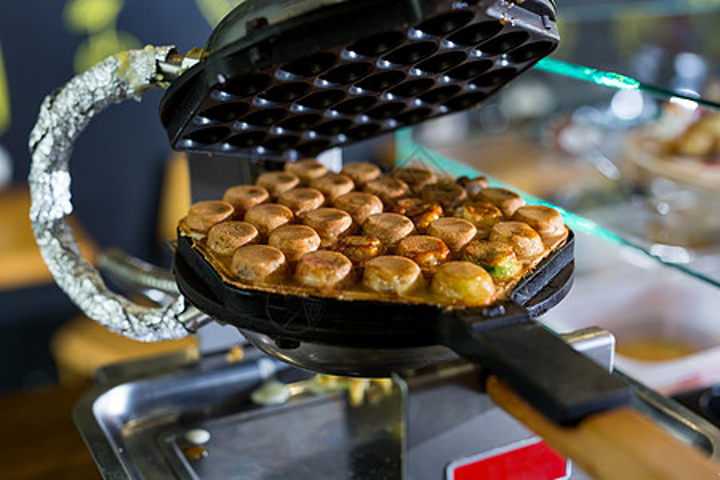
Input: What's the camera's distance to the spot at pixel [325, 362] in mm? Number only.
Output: 583
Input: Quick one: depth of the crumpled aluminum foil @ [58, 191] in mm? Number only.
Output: 713
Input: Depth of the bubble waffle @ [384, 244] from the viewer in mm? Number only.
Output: 605
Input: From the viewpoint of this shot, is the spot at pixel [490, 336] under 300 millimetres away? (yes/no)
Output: no
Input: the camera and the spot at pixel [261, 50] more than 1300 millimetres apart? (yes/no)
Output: no
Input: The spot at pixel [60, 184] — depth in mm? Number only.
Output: 712
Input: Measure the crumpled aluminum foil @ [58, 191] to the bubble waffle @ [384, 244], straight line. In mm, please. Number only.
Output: 215
